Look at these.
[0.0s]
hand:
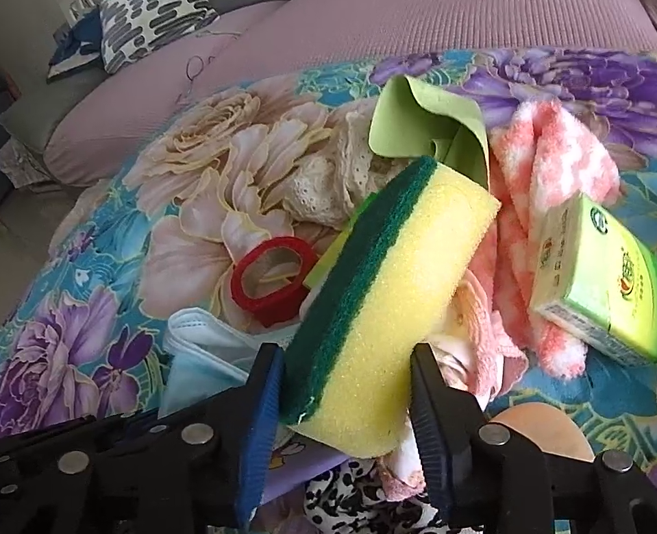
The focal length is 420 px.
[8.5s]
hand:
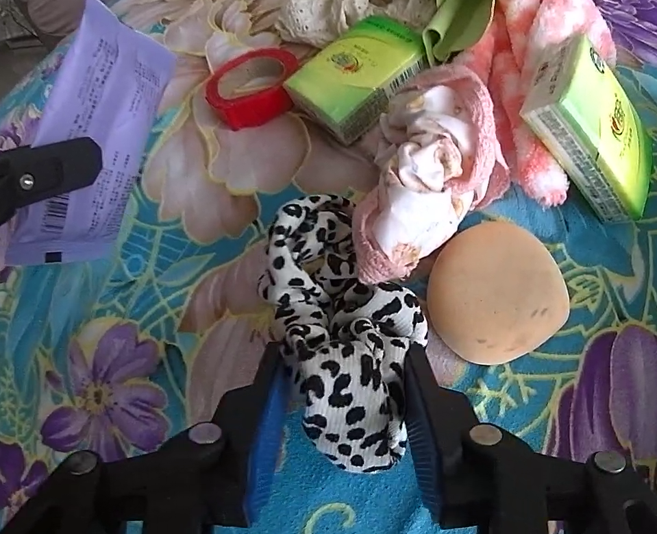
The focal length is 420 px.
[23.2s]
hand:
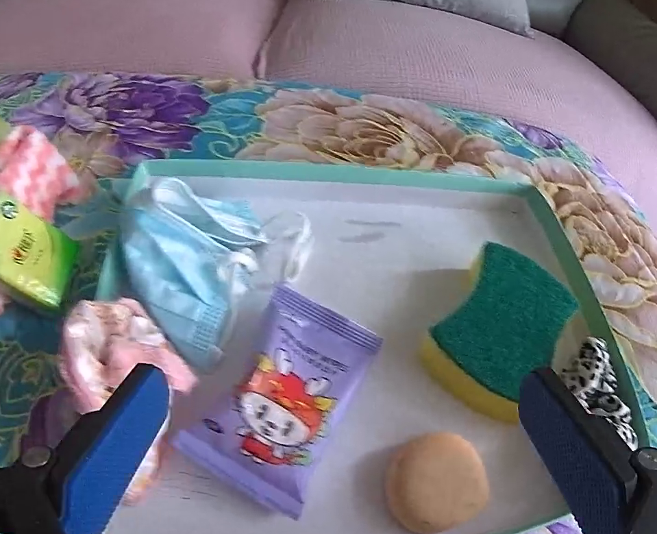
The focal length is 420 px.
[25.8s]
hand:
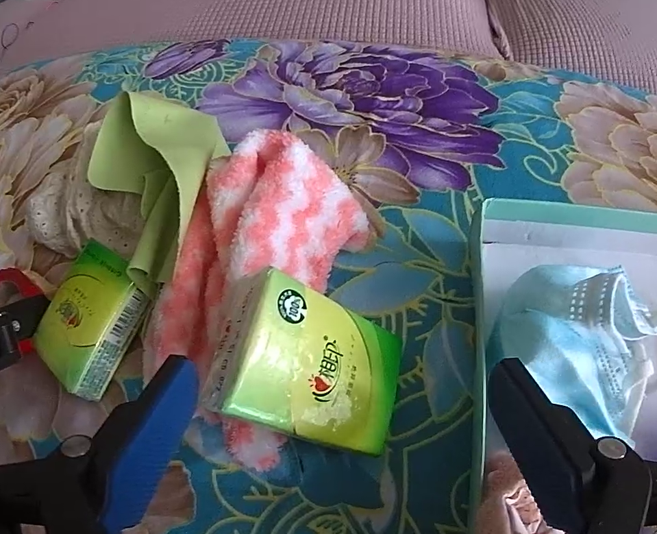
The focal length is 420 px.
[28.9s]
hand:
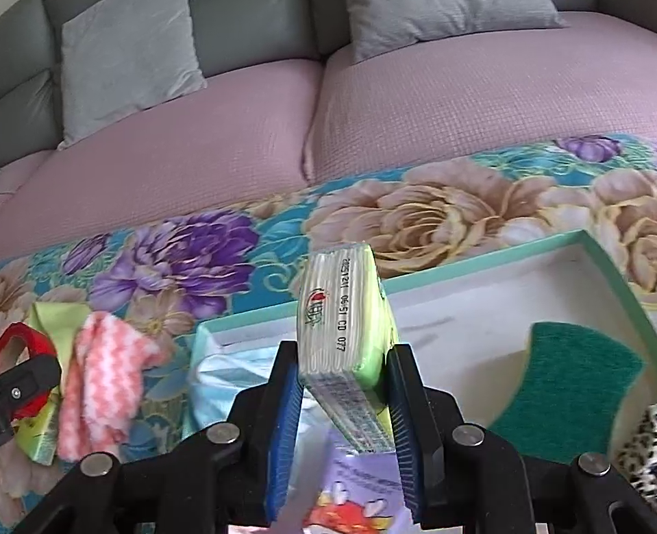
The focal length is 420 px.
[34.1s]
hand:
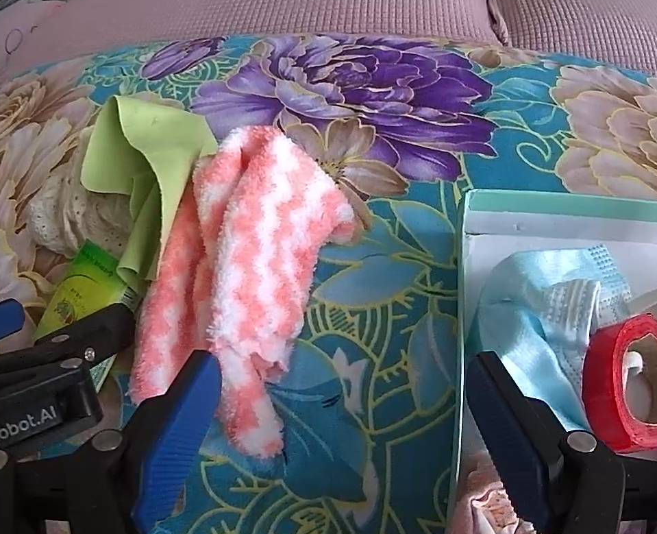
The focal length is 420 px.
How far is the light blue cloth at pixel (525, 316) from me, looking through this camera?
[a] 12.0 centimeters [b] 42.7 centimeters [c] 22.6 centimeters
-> a
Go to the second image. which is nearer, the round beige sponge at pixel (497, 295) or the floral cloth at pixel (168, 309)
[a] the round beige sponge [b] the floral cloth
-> a
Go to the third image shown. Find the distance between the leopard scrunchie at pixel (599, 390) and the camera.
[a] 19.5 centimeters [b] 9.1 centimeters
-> a
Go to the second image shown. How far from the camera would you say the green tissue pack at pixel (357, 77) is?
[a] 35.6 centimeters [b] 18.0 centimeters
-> b
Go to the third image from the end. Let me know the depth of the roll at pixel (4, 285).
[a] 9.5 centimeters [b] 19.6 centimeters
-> b
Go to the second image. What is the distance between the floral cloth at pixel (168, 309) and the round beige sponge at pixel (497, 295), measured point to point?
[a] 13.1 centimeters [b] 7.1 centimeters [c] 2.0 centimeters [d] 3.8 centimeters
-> a
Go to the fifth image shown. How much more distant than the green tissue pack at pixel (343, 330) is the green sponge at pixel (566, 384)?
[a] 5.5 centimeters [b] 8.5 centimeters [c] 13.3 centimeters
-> b
